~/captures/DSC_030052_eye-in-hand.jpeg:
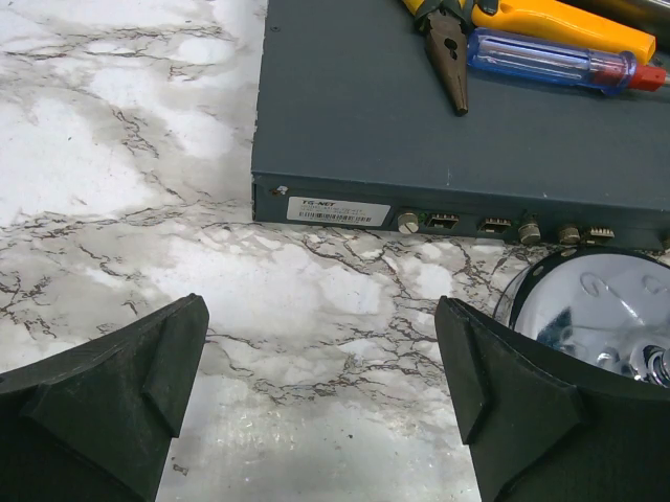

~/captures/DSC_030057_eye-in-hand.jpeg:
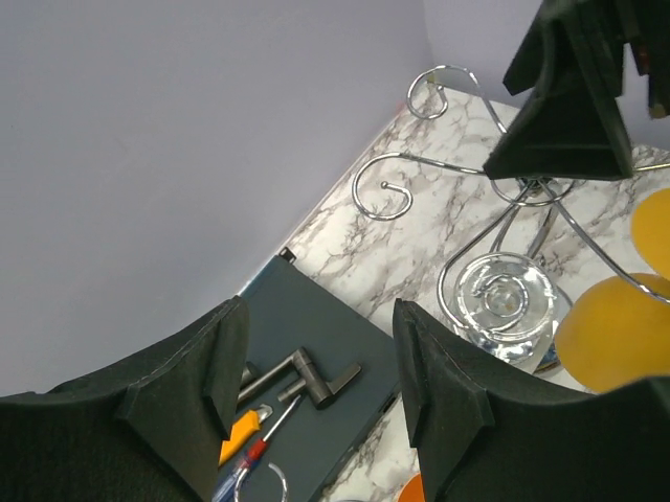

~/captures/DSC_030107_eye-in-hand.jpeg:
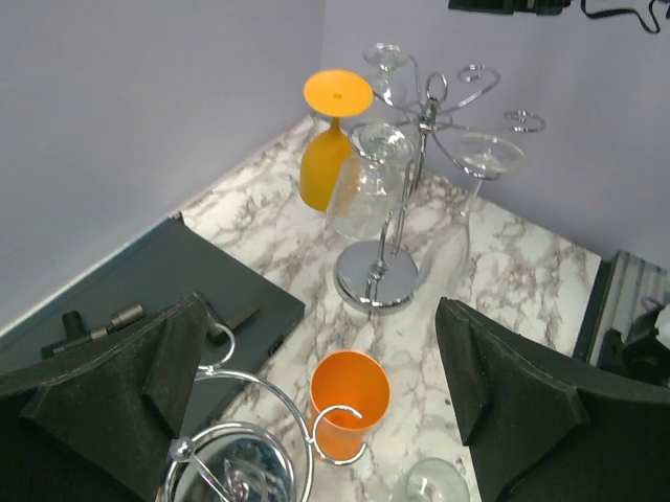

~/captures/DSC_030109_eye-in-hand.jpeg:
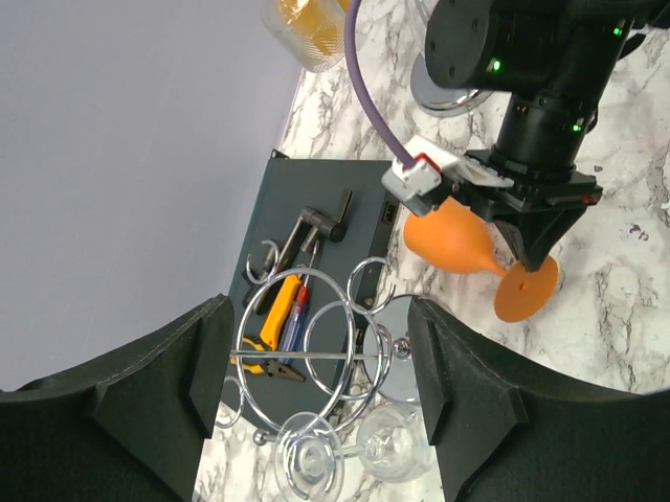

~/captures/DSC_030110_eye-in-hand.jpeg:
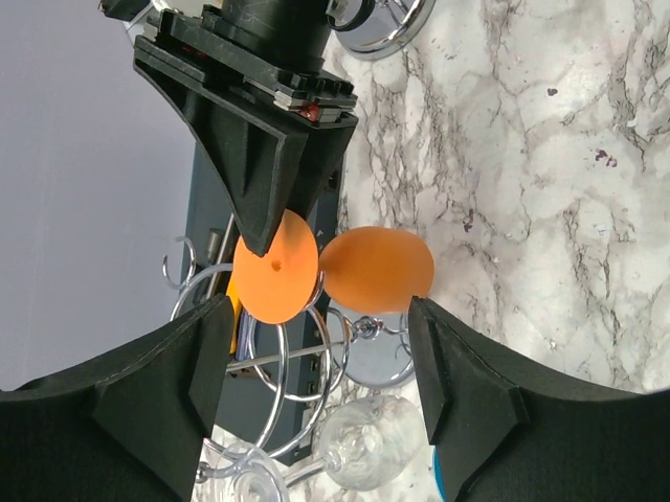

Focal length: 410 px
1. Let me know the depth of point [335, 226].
21.4 inches
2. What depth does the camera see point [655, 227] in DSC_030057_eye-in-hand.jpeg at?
9.0 inches
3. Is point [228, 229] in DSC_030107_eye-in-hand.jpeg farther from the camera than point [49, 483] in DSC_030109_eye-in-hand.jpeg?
Yes
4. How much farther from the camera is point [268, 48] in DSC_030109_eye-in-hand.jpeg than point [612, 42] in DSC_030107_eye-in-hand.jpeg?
6.6 inches
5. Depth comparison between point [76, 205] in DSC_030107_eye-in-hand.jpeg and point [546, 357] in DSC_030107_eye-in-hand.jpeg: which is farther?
Point [76, 205] in DSC_030107_eye-in-hand.jpeg
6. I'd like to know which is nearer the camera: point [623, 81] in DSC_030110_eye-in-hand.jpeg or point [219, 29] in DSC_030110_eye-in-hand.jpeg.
Point [219, 29] in DSC_030110_eye-in-hand.jpeg
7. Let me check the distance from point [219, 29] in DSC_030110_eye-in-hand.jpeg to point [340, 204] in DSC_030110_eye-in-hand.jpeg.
13.8 inches
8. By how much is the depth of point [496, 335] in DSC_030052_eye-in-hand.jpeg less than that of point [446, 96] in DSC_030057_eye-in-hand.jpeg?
27.0 inches
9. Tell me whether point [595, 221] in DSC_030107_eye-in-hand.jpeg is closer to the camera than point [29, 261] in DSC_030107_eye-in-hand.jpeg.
No
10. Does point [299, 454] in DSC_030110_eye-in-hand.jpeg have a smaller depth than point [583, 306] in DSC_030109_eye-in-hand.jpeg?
No
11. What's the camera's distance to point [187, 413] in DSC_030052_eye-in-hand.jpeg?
6.6 inches
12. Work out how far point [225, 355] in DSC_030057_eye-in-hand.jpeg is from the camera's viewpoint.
4.6 inches
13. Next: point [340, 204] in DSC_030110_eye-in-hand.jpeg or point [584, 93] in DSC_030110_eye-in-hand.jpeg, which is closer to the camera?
Point [584, 93] in DSC_030110_eye-in-hand.jpeg
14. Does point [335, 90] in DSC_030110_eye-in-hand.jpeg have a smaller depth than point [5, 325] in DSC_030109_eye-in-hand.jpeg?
Yes
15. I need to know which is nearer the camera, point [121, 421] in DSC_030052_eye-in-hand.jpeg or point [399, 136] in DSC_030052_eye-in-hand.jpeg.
Point [121, 421] in DSC_030052_eye-in-hand.jpeg
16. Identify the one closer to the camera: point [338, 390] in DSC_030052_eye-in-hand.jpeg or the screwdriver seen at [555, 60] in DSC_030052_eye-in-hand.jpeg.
Point [338, 390] in DSC_030052_eye-in-hand.jpeg
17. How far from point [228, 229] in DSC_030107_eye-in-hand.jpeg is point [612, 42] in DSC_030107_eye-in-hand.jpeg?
27.2 inches
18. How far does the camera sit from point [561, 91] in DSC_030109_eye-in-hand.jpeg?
10.2 inches
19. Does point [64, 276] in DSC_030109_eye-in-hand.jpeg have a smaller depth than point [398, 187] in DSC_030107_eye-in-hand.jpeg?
No
